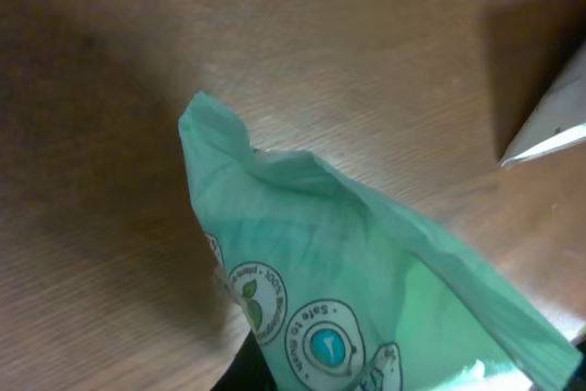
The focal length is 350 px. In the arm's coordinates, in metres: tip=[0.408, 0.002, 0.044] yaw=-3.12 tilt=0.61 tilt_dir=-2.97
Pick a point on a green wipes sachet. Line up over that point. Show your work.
Green wipes sachet: pixel (382, 311)
Going straight down, the gripper lands at: (232, 246)
Error right in the picture ≈ 0.002 m
Error up in the picture ≈ 0.017 m, after correcting for the viewing angle (in raw pixels, the point is below the landing spot)
Picture right, in the arm's axes = (cos(yaw), sin(yaw)) = (cos(-3.12), sin(-3.12)) = (-1.000, -0.022)
Picture up, in the arm's axes = (-sin(yaw), cos(yaw)) = (0.022, -1.000)
Move = error right × picture right + error up × picture up = 0.002 × (-1.000, -0.022) + 0.017 × (0.022, -1.000) = (-0.002, -0.017) m
Target = tip + move = (0.408, 0.002) + (-0.002, -0.017) = (0.406, -0.015) m
Length of the move = √((-0.002)² + (-0.017)²) = 0.017 m
Lined up before the move (within 0.02 m)? 0.017 < 0.02, so yes
